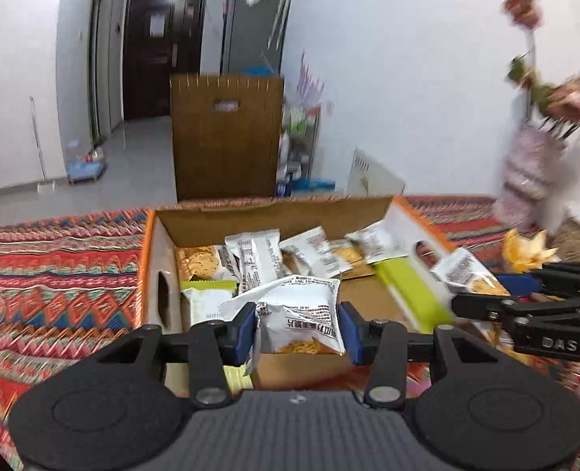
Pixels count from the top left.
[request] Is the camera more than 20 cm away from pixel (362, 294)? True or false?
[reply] true
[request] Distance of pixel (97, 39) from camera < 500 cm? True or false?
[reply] true
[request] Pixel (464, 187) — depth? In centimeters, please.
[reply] Pixel (464, 187) appears at a camera distance of 80.4 cm.
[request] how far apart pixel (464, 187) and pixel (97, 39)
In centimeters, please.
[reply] distance from pixel (464, 187) to pixel (97, 39) is roughly 371.5 cm
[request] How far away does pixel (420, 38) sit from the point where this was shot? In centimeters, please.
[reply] Relative to the camera, pixel (420, 38) sits at a depth of 85.0 cm.
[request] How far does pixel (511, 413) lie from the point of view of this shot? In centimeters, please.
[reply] Pixel (511, 413) has a depth from the camera of 4.1 cm.
